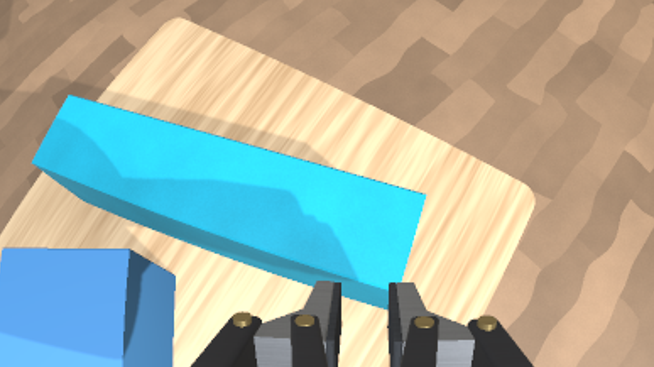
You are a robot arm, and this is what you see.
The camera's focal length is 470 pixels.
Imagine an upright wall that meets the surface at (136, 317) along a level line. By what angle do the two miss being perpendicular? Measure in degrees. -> 90
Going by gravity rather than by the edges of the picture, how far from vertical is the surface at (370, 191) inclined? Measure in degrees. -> 90
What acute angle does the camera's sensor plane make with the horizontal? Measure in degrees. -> 23
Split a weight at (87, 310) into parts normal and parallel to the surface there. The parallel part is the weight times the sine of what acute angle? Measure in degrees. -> 0
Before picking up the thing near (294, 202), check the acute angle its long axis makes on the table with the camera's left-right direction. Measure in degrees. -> 19
